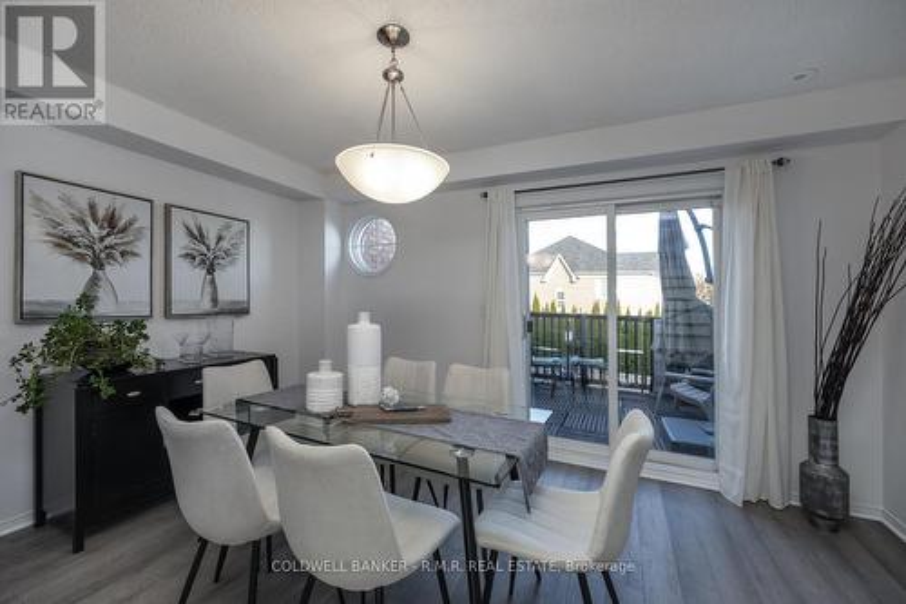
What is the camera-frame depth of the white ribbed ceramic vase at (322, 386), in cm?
188.9
